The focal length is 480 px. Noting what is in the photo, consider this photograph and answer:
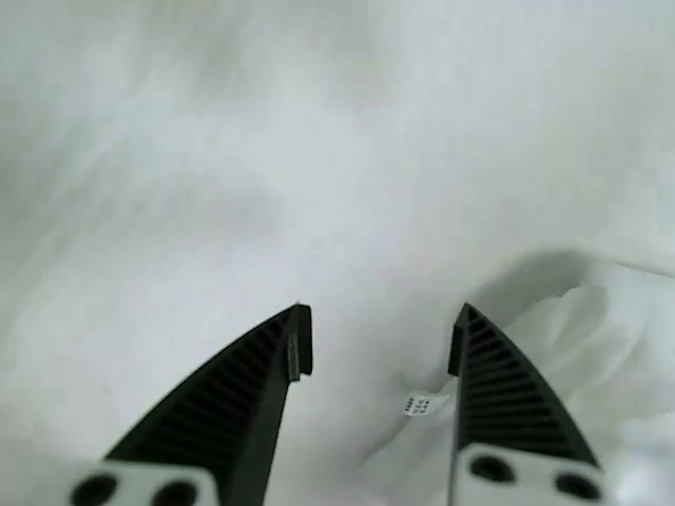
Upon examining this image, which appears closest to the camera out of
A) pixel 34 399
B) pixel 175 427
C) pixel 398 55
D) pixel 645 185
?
pixel 175 427

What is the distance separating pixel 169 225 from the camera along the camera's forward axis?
18.2cm

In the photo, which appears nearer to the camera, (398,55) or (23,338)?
(398,55)

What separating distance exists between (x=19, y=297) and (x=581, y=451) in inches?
7.99

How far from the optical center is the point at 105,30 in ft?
0.506

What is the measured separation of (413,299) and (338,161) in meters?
0.066

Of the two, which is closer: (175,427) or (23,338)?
(175,427)

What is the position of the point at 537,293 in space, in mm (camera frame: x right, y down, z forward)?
(83, 17, 199)

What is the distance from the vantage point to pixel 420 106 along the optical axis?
0.168 metres

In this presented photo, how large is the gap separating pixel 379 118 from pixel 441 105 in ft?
0.073

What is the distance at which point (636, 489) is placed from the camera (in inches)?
9.79

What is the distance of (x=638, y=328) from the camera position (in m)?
0.209

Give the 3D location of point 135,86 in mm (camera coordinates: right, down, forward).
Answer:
(-68, -56, 162)

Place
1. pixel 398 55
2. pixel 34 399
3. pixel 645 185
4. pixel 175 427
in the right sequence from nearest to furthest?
pixel 175 427
pixel 398 55
pixel 645 185
pixel 34 399

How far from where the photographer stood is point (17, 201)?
0.176m

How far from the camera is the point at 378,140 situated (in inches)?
6.76

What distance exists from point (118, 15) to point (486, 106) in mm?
126

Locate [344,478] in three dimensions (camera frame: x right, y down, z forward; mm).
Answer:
(4, 112, 238)

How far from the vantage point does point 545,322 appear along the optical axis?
0.205m

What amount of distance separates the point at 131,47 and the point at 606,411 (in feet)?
0.826

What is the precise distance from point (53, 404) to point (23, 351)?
29mm

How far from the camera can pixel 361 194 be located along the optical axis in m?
0.179

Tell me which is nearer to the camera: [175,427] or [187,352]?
[175,427]
